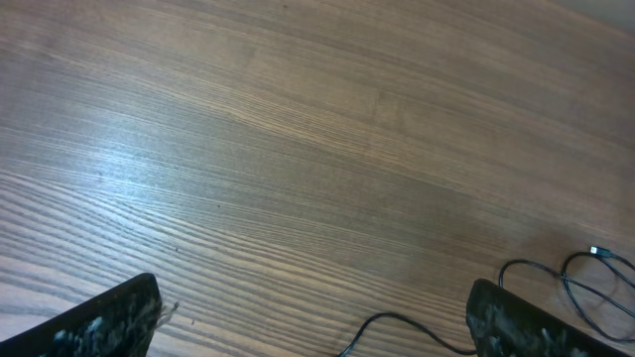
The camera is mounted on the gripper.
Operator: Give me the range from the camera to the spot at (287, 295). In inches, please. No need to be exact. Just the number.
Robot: 13
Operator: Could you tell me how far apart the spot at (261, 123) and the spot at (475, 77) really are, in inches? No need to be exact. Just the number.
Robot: 12
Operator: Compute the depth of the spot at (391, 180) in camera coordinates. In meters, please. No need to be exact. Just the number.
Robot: 0.38
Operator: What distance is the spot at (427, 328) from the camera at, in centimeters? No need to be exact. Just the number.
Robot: 34
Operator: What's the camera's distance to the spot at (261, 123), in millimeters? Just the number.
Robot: 365
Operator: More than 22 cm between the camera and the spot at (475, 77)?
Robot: Yes
